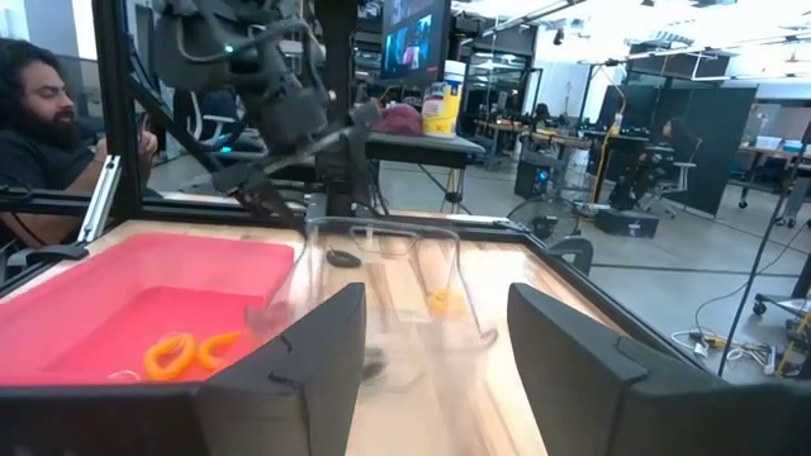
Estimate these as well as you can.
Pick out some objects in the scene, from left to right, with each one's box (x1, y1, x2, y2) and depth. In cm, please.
1. pink plastic tray: [0, 234, 294, 385], 40.0 cm
2. yellow object: [143, 333, 195, 381], 39.1 cm
3. yellow object: [198, 331, 241, 370], 37.4 cm
4. clear plastic container: [269, 218, 497, 455], 44.4 cm
5. black oval object: [326, 250, 362, 269], 63.1 cm
6. computer monitor: [380, 0, 450, 84], 114.2 cm
7. yellow object: [422, 61, 465, 138], 115.8 cm
8. yellow object: [427, 289, 465, 317], 53.9 cm

